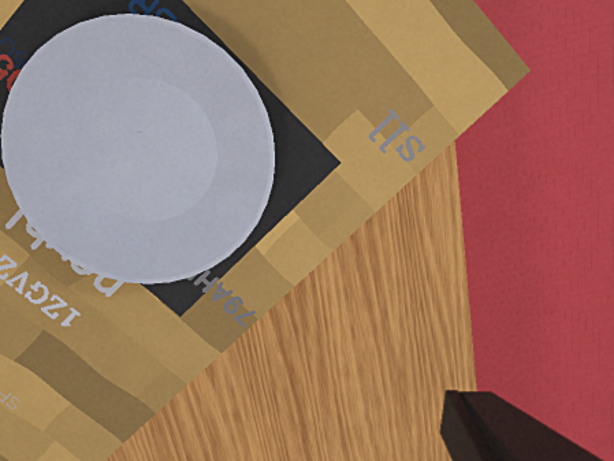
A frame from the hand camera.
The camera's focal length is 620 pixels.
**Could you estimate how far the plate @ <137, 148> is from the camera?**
Around 34.9 cm.

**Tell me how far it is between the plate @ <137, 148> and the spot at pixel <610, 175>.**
Around 103.2 cm.

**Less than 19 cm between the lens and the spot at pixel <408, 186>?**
No.

